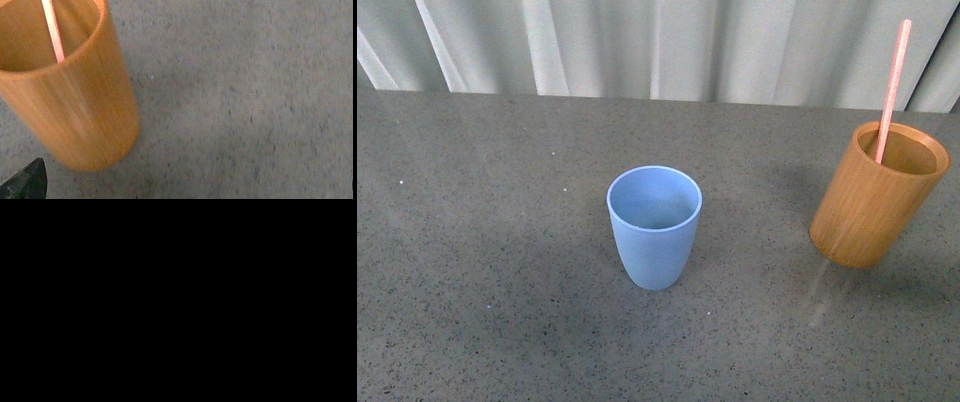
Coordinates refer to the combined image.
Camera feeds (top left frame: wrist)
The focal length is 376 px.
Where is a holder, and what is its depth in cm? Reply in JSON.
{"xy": [55, 75], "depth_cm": 18.8}
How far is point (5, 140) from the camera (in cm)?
31.3
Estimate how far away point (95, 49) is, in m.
0.199
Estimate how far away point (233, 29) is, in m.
0.359
